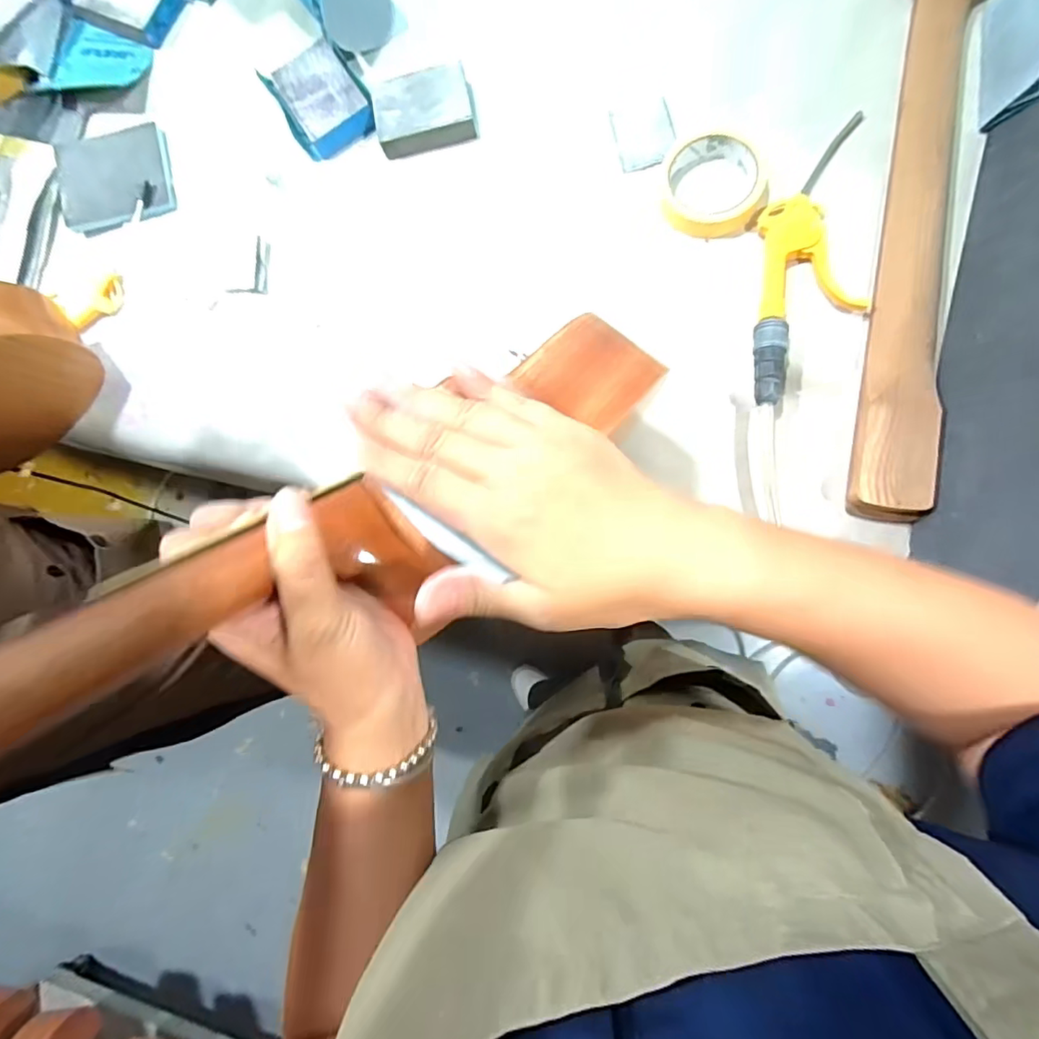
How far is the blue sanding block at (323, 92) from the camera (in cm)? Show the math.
Endpoints: (296, 56), (350, 147)
Real span ≈ 11.0 cm
Span in the image = √((350 − 296)² + (147 − 56)²) = 106 px
Focal length ≈ 540 px
Distance from the camera = focal length × real span / span in the image = 540 × 11.0 / 106 = 56.0 cm
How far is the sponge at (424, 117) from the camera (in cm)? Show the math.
Endpoints: (375, 123), (473, 99)
Real span ≈ 10.4 cm
Span in the image = √((473 − 375)² + (123 − 99)²) = 101 px
Distance from the camera = focal length × real span / span in the image = 540 × 10.4 / 101 = 55.6 cm
